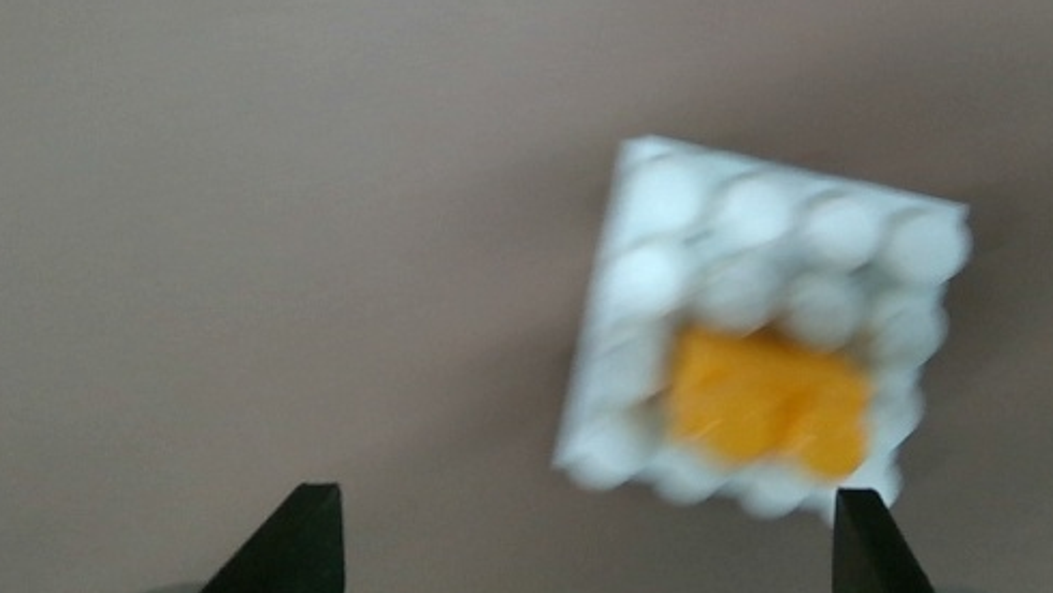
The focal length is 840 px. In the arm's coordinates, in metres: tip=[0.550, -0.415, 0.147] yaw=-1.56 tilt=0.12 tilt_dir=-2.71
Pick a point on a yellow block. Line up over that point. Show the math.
Yellow block: at (768, 398)
Going straight down, the gripper lands at: (597, 273)
Error right in the picture ≈ 0.057 m
Error up in the picture ≈ -0.032 m
Picture right, in the arm's axes = (cos(yaw), sin(yaw)) = (cos(-1.56), sin(-1.56)) = (0.011, -1.000)
Picture up, in the arm's axes = (-sin(yaw), cos(yaw)) = (1.000, 0.011)
Move = error right × picture right + error up × picture up = 0.057 × (0.011, -1.000) + (-0.032) × (1.000, 0.011) = (-0.031, -0.057) m
Goal = tip + move = (0.550, -0.415) + (-0.031, -0.057) = (0.519, -0.472) m
Length of the move = √((-0.031)² + (-0.057)²) = 0.065 m
Lined up before the move (within 0.02 m)? 0.065 ≥ 0.02, so no
